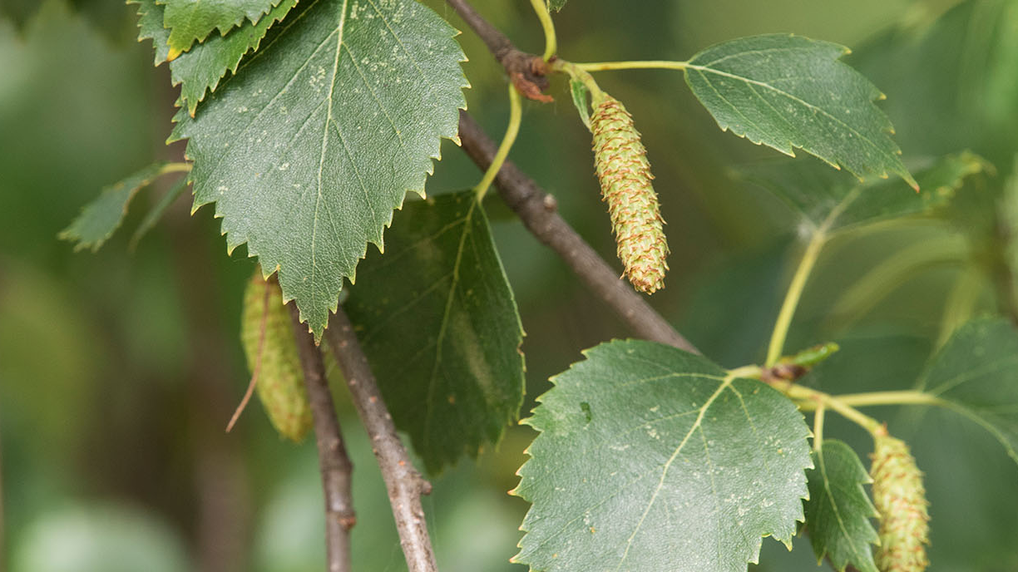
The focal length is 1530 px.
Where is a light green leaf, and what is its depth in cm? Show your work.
Pixel: (442, 328)
Edges: (426, 201), (457, 458)
Span in pixels = √((457 − 426)² + (458 − 201)²) = 259 px
Actual span ≈ 3.1 cm
Depth = focal length × actual span ÷ span in pixels = 1530 × 3.1 ÷ 259 = 18.3 cm
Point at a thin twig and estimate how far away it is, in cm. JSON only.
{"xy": [328, 456], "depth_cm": 18.5}
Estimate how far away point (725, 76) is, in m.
0.172
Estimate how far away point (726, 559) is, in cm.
16.2
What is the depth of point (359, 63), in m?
0.162
